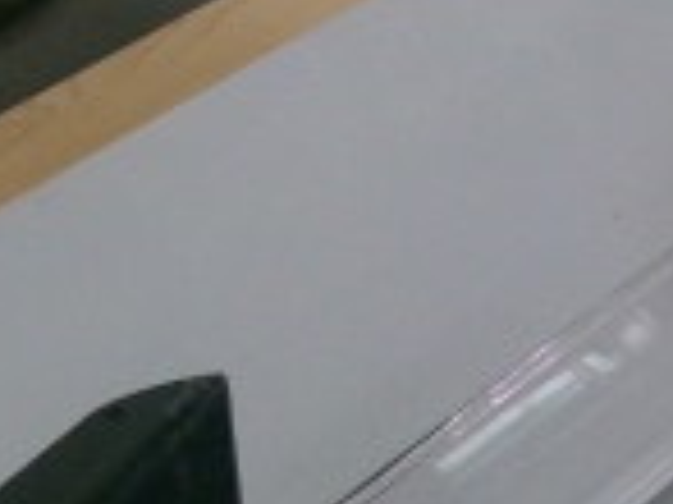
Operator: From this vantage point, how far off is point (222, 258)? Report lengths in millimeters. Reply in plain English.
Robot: It's roughly 354 mm from the lens.
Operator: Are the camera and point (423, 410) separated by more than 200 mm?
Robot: yes
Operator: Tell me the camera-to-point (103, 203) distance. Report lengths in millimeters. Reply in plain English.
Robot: Somewhere near 395 mm.
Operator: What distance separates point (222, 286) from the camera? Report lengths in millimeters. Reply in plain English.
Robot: The depth is 345 mm.
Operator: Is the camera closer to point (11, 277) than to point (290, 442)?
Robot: no
